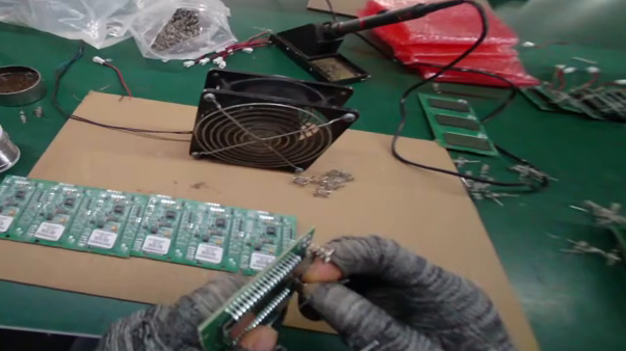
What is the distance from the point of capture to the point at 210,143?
0.285m

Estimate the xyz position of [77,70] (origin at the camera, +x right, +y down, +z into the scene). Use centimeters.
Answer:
(-30.0, -18.1, 33.3)

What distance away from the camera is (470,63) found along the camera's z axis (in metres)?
0.566

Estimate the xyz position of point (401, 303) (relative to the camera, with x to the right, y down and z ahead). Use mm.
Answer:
(34, 74, 180)

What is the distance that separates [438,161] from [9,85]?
517mm

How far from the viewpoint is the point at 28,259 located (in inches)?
8.24

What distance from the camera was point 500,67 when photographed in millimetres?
579

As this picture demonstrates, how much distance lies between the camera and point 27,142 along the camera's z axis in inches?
10.18

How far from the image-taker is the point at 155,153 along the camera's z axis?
0.296 meters

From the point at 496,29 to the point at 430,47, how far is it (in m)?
0.124

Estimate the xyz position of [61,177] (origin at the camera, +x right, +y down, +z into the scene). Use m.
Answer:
(-0.228, 0.007, 0.247)

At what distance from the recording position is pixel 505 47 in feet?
1.907

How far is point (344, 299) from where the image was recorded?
0.563 ft

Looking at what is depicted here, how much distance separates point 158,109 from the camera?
33.7 centimetres
